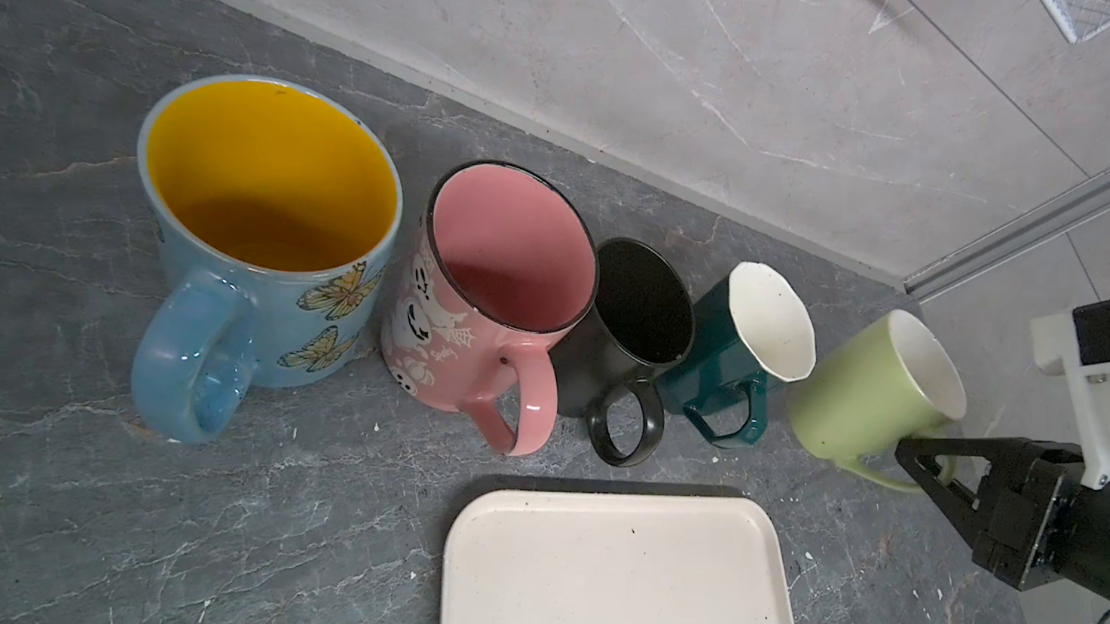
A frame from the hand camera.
Pushing the green mug seen at [851, 394] over toward the blue mug seen at [316, 330]: right or left, camera view?
Answer: left
With left and right reversed by mistake, which of the green mug seen at [851, 394] or the blue mug seen at [316, 330] would be picked as 'the one on the left'?
Answer: the green mug
With focus locked on the green mug seen at [851, 394], does the pink mug seen at [417, 322] sit in front of the focus or behind the focus?
Answer: in front of the focus
